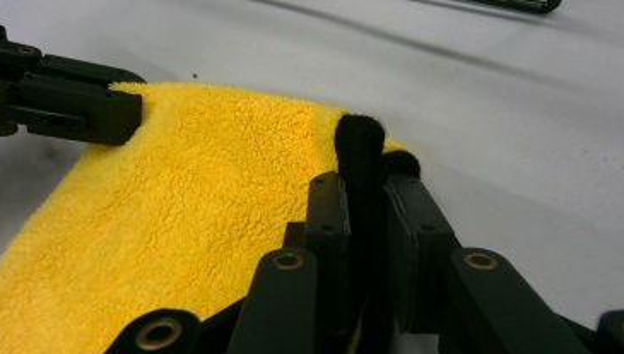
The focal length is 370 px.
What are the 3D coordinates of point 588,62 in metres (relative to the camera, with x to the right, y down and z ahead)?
(0.088, -0.036, 0.113)

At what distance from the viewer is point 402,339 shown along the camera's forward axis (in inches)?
3.50

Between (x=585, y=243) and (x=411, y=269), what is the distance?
0.06 meters

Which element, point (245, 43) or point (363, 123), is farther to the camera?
point (245, 43)

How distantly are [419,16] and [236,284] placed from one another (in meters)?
0.12

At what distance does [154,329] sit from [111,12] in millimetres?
247

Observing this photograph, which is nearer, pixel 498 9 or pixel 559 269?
pixel 559 269

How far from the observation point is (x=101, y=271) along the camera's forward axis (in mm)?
134

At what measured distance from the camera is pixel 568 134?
106 millimetres

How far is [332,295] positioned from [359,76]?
9.8 centimetres

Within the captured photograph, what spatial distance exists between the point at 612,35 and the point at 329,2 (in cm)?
11.0

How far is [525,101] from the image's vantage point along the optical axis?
0.378 ft

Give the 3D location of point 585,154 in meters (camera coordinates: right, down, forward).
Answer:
(0.078, -0.006, 0.102)

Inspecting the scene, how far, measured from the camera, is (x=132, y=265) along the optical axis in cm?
12.3

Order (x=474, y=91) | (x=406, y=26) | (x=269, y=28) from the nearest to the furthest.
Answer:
(x=474, y=91) < (x=406, y=26) < (x=269, y=28)

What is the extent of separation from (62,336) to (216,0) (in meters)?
0.17

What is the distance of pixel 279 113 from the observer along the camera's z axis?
0.11m

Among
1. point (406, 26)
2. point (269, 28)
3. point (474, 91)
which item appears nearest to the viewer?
point (474, 91)

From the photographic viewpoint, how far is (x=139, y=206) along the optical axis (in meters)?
0.14

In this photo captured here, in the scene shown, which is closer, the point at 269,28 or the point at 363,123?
the point at 363,123

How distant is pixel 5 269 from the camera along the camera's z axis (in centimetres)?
14.7

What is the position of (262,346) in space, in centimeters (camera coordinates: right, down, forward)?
(-0.6, 2.2, 4.8)

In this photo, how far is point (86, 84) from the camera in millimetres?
153
